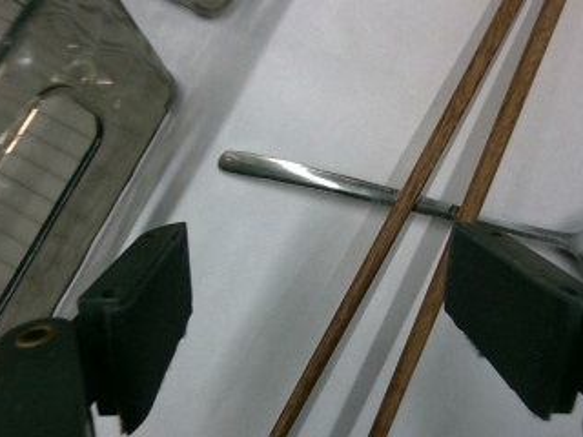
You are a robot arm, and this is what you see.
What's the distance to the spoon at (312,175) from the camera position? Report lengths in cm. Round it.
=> 16
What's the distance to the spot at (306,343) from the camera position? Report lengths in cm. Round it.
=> 15
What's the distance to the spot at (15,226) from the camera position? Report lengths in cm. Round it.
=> 12
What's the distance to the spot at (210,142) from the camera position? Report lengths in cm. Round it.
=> 16
